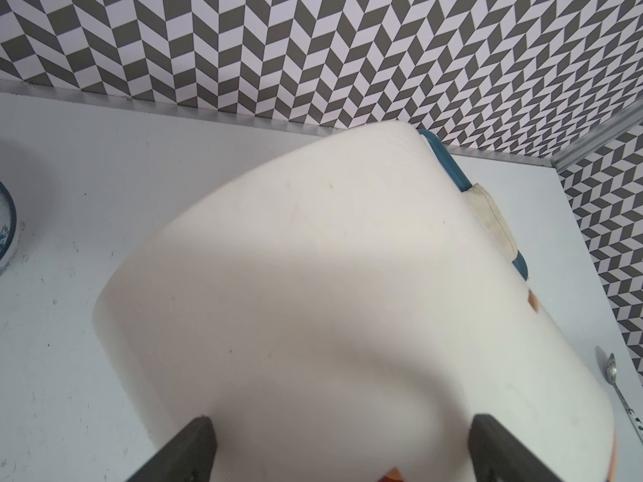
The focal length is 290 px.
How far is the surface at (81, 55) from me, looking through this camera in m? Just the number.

0.330

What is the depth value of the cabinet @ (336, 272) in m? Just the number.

0.104

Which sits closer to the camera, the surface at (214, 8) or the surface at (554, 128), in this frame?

surface at (214, 8)

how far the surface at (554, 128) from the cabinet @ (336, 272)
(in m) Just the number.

0.710

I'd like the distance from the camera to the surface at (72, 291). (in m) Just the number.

0.277

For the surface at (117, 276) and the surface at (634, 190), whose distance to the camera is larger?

surface at (634, 190)

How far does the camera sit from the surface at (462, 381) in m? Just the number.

0.099

